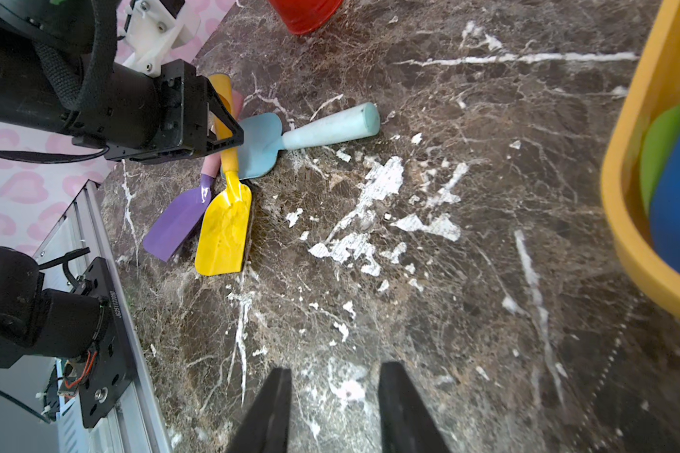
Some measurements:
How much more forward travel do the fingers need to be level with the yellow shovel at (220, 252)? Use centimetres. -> Along where the gripper points, the separation between its tips and the yellow shovel at (220, 252) is 21.0cm.
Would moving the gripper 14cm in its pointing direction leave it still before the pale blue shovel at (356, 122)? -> yes
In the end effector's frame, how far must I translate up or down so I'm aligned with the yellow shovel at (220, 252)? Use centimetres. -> The TCP, moving up or down in the tool frame to center on the yellow shovel at (220, 252), needs to go 10.4cm down.
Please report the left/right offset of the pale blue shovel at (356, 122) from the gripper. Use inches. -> In the left-right direction, the pale blue shovel at (356, 122) is displaced from the claw by 0.8in to the right.
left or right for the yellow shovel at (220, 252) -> Relative to the gripper, the yellow shovel at (220, 252) is on the left.
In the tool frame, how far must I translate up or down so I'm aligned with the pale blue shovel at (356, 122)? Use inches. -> For the arm to point straight at the pale blue shovel at (356, 122), its up/down shift in the gripper's own frame is 0.8in up.
